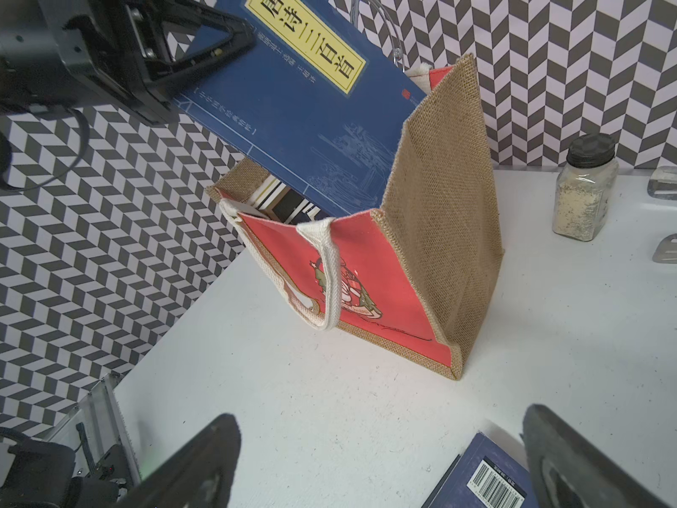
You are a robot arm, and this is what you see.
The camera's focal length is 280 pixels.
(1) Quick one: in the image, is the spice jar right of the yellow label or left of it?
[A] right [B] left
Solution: [A]
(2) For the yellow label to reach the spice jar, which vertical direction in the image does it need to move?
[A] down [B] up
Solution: [A]
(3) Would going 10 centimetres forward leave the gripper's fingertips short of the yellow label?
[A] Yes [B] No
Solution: [A]
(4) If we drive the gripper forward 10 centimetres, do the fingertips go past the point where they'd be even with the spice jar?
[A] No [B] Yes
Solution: [A]
